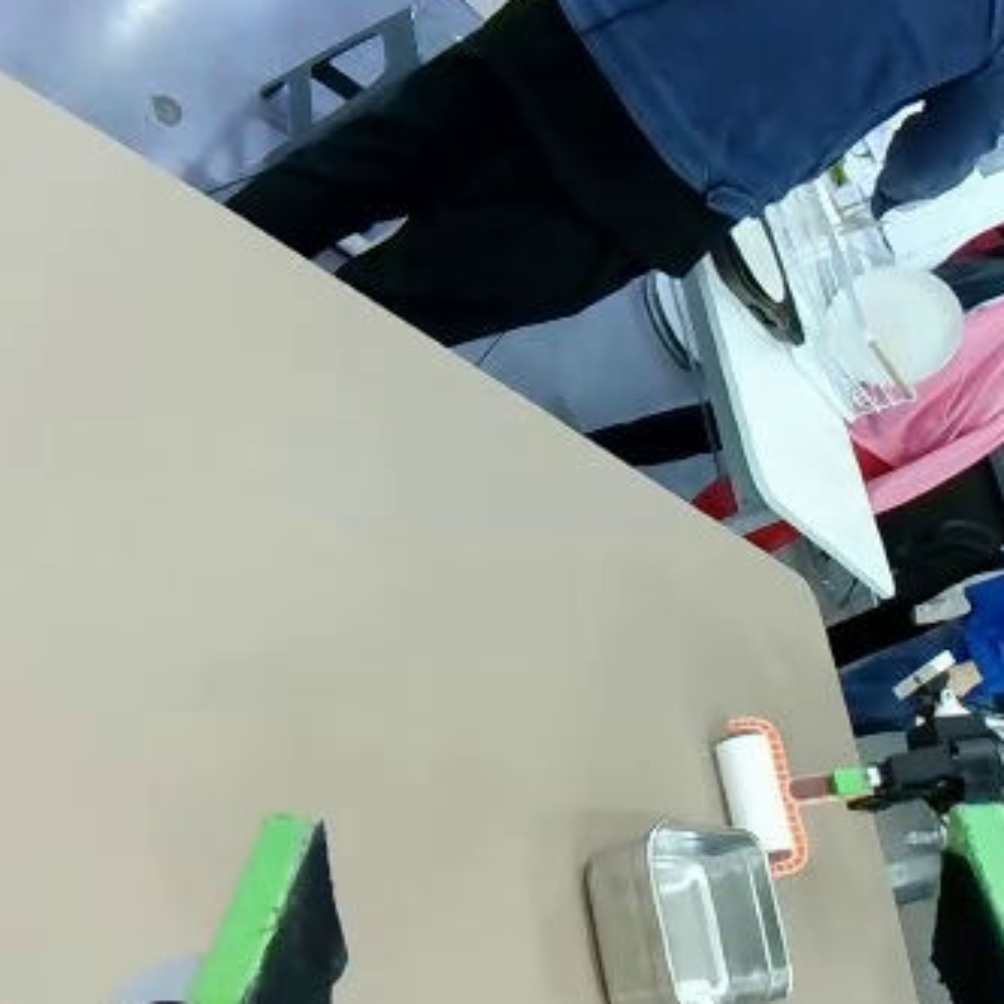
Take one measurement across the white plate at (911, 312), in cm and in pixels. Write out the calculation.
Physical size ≈ 21.8 cm
Opposite edges: (854, 287), (938, 371)
Size in pixels = sqrt((938 - 854)^2 + (371 - 287)^2) = 119 px
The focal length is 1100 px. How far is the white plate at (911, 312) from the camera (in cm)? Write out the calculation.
Distance = focal length * physical size / size in pixels = 1100 * 21.8 / 119 = 201.5 cm
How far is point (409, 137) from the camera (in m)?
1.18
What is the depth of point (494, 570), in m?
0.71
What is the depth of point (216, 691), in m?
0.46
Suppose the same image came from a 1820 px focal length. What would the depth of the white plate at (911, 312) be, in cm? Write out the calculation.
Distance = focal length * physical size / size in pixels = 1820 * 21.8 / 119 = 333.4 cm
